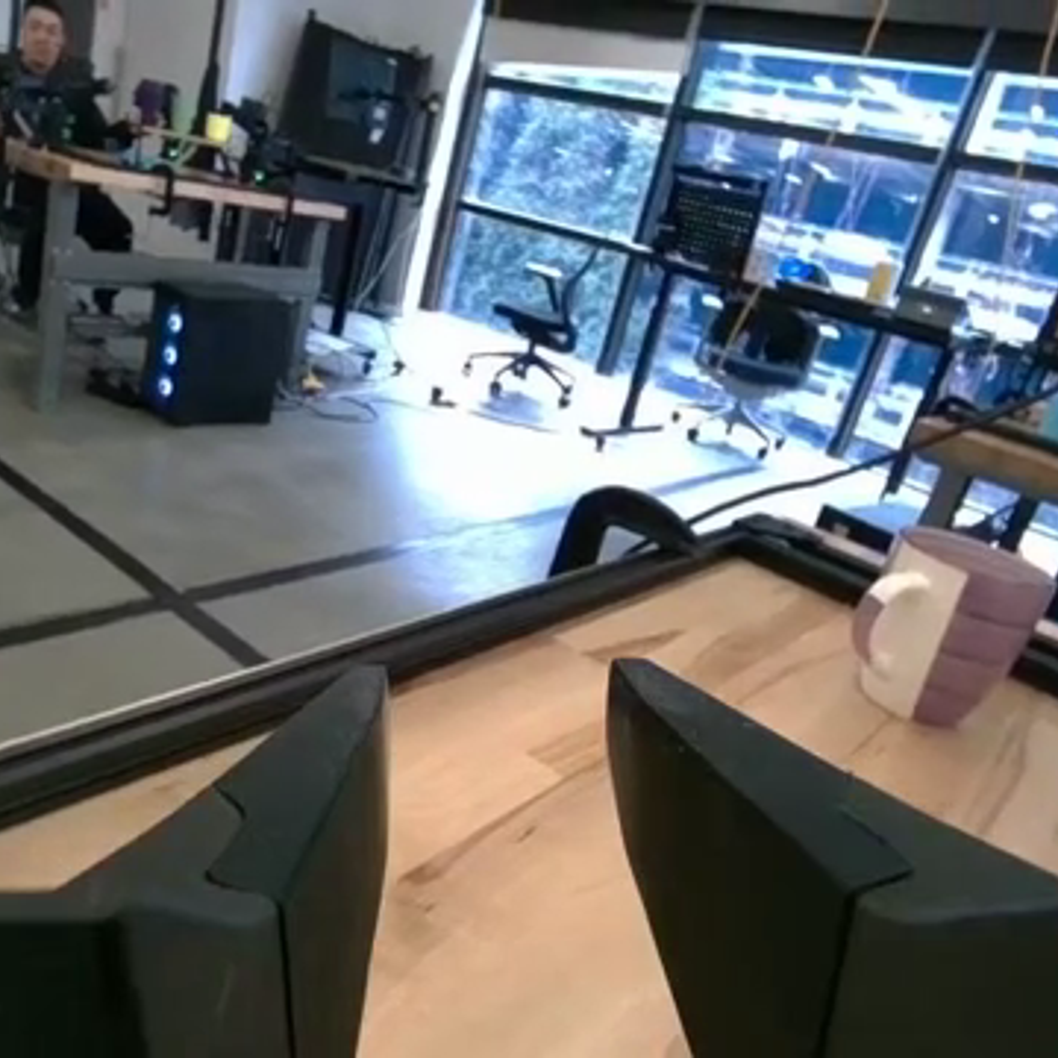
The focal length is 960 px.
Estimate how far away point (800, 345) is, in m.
4.079
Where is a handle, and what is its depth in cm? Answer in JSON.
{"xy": [897, 586], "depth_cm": 54.8}
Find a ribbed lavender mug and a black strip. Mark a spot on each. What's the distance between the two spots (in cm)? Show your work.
Ribbed lavender mug: pixel (956, 603), depth ≈ 53.7 cm
Black strip: pixel (133, 568), depth ≈ 227.9 cm
Gap in the image plane ≈ 96.5 cm
Depth gap = 227.9 − 53.7 = 174.2 cm
Distance = √(gap in the image plane² + depth gap²) = √(96.5² + 174.2²) = 199.1 cm
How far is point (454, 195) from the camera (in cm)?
544.3
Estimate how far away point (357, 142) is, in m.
3.595
